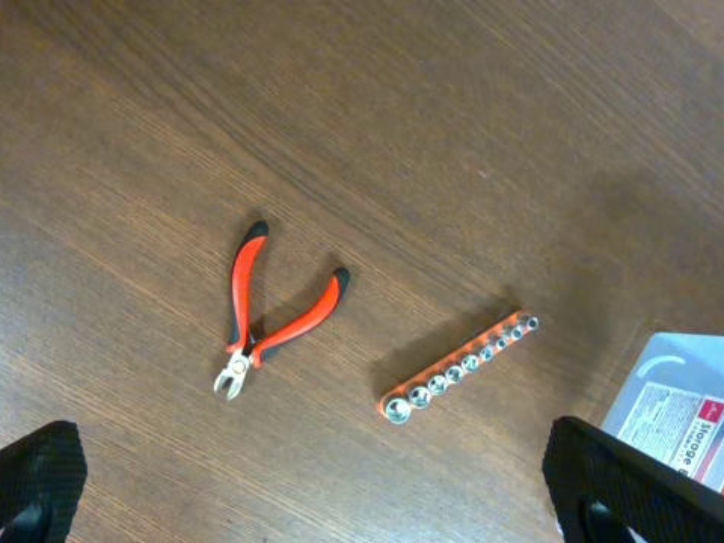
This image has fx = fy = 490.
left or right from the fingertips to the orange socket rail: right
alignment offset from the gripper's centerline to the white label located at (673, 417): right 219 mm / down 139 mm
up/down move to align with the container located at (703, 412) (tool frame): down 124 mm
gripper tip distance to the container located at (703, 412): 295 mm
